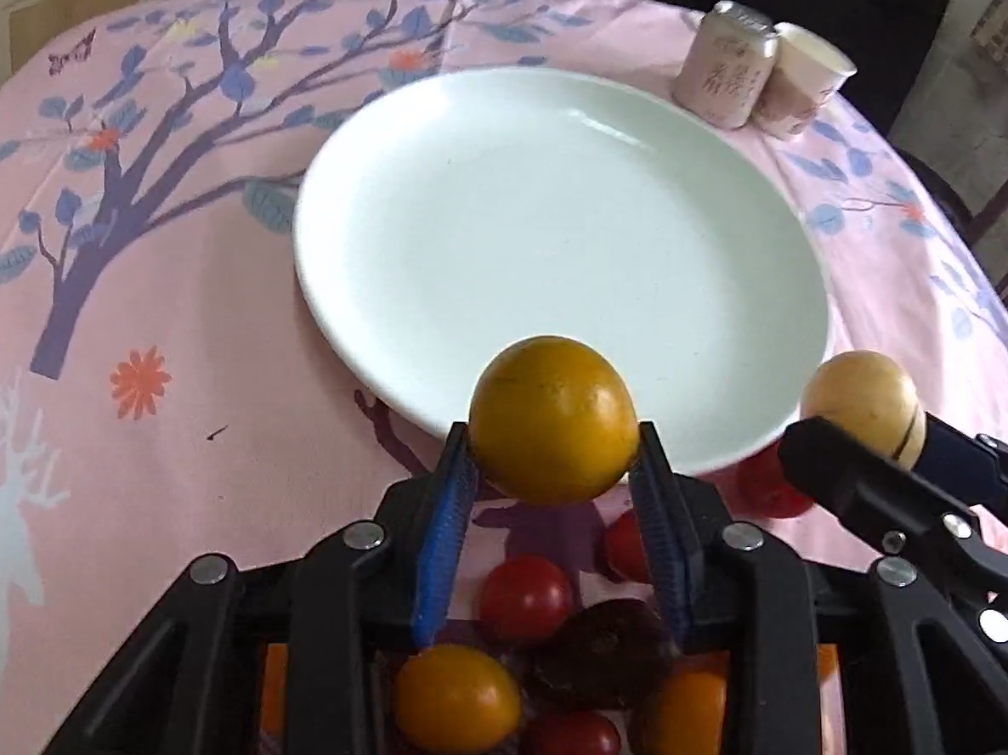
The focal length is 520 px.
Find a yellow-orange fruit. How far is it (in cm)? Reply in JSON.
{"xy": [552, 419], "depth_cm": 10.0}
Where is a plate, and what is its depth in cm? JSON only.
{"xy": [406, 295], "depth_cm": 21.5}
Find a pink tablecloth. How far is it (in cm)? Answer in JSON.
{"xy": [160, 473], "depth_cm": 14.9}
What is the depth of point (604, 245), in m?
0.264
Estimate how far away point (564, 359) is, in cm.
10.7
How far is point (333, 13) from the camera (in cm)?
36.4
